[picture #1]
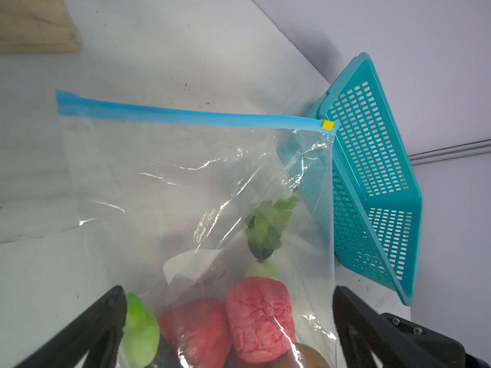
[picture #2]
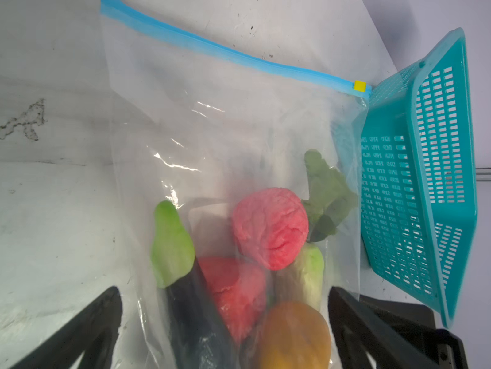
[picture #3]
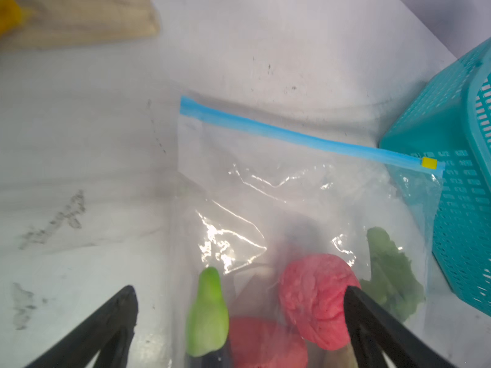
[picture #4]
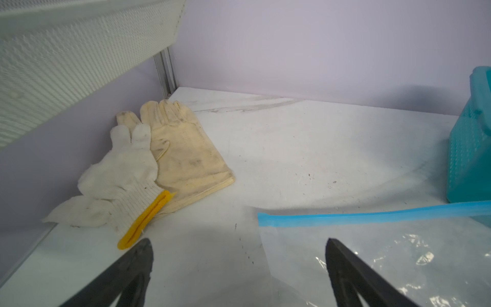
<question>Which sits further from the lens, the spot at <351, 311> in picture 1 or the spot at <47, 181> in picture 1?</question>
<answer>spot at <47, 181> in picture 1</answer>
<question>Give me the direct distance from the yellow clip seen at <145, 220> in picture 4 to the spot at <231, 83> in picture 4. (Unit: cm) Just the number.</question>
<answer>36.5</answer>
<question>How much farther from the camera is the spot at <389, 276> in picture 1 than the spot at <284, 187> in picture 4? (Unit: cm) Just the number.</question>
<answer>9.2</answer>
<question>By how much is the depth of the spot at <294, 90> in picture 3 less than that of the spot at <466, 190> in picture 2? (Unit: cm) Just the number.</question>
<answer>21.1</answer>
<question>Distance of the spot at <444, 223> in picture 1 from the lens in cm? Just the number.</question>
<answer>70.3</answer>
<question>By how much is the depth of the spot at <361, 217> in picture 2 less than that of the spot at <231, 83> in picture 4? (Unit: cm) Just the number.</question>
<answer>9.1</answer>
